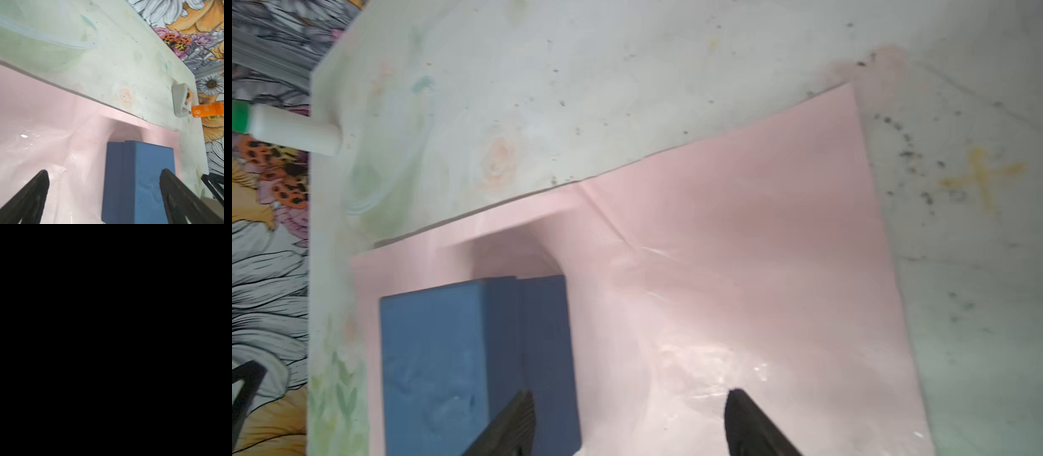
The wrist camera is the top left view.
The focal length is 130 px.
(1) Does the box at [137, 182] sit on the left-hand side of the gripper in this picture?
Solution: no
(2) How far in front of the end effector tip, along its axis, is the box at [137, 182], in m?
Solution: 0.065
